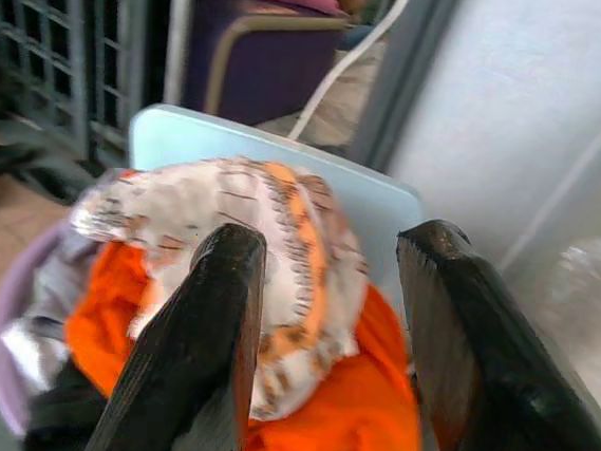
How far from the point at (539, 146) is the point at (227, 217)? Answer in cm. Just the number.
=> 63
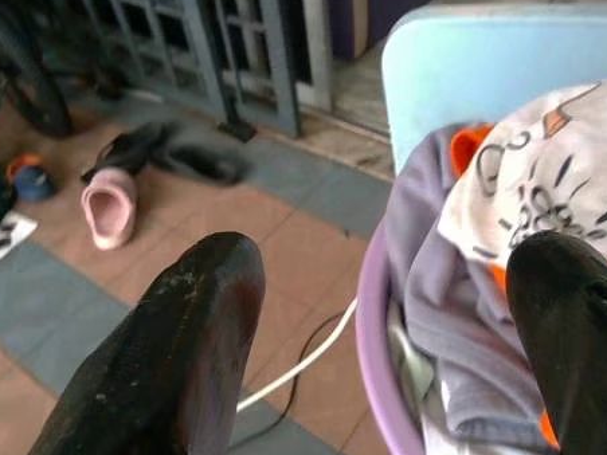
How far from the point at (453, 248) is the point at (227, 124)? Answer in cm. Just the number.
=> 109
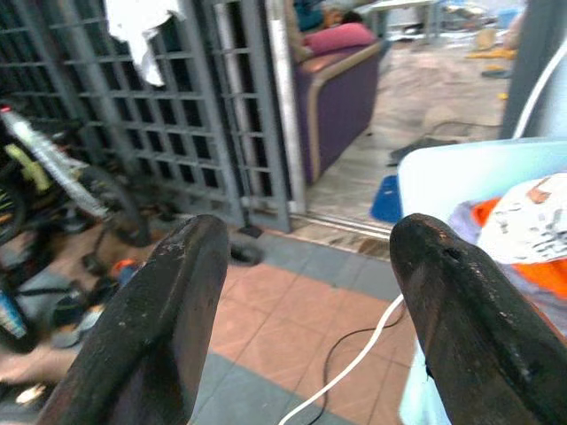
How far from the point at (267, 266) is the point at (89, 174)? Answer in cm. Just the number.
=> 71
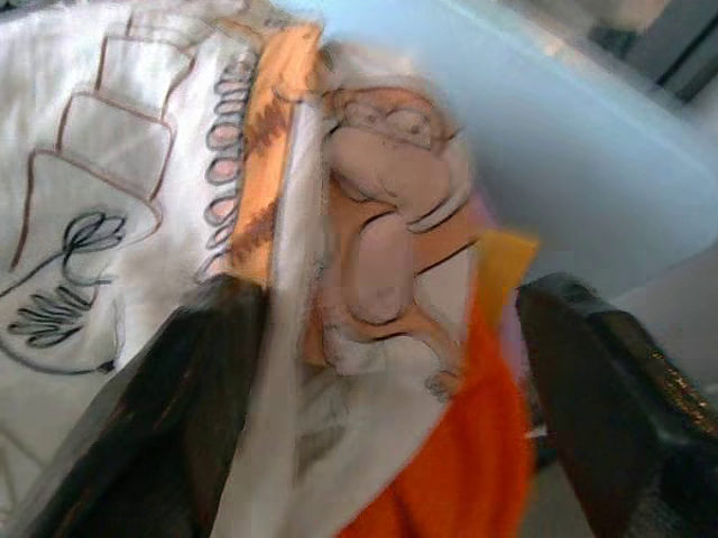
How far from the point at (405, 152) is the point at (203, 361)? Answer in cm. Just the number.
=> 8
